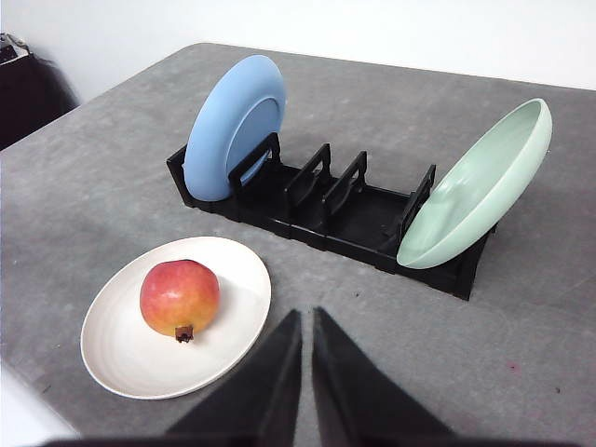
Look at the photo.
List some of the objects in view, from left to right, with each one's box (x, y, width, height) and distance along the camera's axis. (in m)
1. white plate: [81, 237, 190, 163]; 0.433 m
2. black dish rack: [167, 133, 329, 167]; 0.535 m
3. blue plate: [183, 55, 103, 146]; 0.477 m
4. green plate: [397, 99, 155, 170]; 0.435 m

